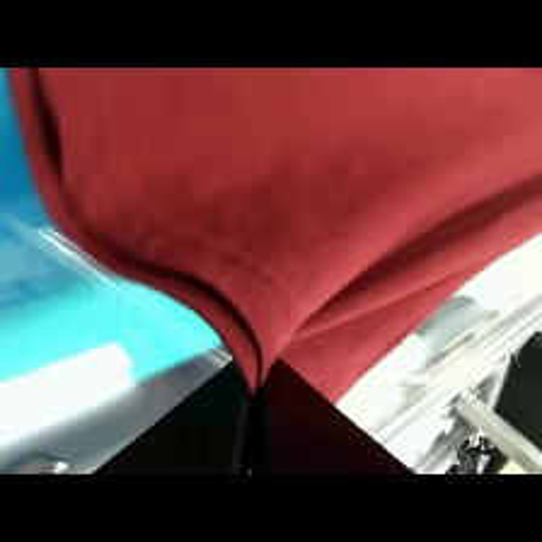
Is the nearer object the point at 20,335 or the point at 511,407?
the point at 20,335

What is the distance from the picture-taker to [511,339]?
2.288 feet

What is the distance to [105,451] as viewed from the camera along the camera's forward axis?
317 millimetres

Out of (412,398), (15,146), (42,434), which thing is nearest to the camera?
(15,146)

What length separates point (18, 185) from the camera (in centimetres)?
21.3

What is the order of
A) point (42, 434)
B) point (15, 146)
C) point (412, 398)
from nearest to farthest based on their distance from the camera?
point (15, 146), point (42, 434), point (412, 398)

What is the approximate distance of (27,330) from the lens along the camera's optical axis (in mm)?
249

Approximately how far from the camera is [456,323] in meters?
0.57

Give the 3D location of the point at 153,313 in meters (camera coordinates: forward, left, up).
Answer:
(0.295, 0.050, -0.017)

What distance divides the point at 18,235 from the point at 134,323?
3.25 inches

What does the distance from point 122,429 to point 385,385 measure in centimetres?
27.6

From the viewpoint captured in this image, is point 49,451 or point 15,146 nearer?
point 15,146

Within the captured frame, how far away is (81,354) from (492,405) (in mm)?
606

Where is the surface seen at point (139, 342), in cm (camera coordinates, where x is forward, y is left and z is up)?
(29.8, 5.8, -3.2)

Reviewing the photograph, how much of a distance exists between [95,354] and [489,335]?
546 millimetres

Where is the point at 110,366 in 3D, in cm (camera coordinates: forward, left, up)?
(29.2, 7.2, -4.3)

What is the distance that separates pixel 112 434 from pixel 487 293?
435 mm

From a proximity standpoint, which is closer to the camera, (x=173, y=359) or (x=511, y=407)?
(x=173, y=359)

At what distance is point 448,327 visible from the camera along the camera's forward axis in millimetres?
562

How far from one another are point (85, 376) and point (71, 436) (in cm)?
3.6

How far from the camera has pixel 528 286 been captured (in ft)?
2.27

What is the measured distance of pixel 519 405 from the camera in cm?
71.8

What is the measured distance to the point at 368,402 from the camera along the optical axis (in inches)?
20.17
